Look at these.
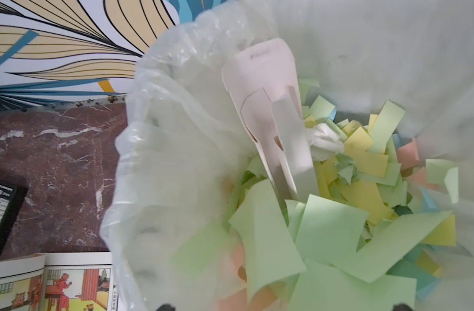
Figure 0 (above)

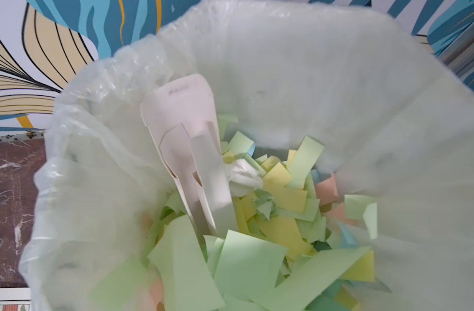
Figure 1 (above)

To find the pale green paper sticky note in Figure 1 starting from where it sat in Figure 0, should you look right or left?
left
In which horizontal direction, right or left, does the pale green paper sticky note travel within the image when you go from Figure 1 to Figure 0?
right
